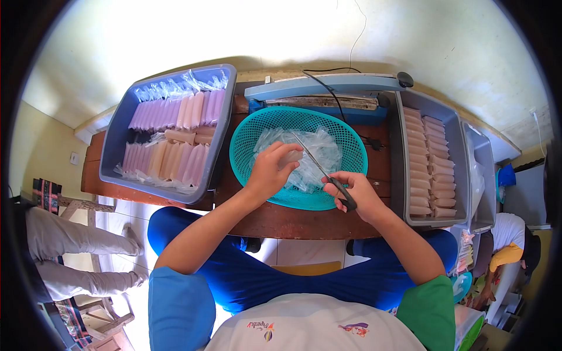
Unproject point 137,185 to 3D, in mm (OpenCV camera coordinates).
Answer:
(-363, 9, 336)

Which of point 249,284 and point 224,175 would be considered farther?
point 224,175

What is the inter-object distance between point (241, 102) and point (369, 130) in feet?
1.381

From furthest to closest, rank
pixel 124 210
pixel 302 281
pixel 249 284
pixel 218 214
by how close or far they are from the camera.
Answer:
pixel 124 210 → pixel 302 281 → pixel 249 284 → pixel 218 214

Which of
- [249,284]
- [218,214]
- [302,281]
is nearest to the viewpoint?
[218,214]

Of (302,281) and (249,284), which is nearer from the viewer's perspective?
(249,284)

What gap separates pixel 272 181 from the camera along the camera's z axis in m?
0.326

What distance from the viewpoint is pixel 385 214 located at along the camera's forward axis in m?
0.277

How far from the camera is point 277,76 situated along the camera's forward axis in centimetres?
47.6

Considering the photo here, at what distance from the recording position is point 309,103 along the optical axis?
16.69 inches

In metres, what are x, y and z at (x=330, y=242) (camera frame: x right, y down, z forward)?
(0.206, 0.266, 0.740)

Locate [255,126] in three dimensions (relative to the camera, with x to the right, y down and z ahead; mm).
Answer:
(-69, -140, 428)

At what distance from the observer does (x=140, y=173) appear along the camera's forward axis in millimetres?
383

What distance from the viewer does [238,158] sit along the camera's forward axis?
40.5 cm

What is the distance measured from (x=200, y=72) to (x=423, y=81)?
708 millimetres

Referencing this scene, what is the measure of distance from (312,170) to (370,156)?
0.192 m

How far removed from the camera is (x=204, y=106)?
44.7 cm

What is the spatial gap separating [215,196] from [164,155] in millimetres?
199

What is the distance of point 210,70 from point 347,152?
430 millimetres

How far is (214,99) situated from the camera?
0.444m

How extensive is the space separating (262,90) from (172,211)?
1.197 ft

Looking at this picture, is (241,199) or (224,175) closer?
(241,199)

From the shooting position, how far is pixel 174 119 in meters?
0.454
